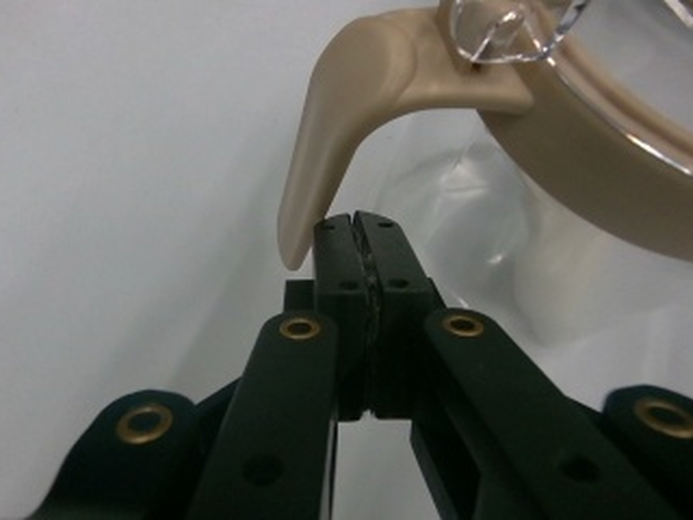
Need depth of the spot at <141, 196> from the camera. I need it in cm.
15.0 cm

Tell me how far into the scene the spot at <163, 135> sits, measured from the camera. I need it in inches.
6.3 in

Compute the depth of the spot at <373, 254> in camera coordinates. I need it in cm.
9.6 cm

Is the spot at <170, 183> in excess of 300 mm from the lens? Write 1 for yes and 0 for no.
0

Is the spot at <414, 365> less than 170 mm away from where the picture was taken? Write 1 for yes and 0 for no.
1

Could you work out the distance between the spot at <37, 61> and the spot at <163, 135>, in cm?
5.6 cm

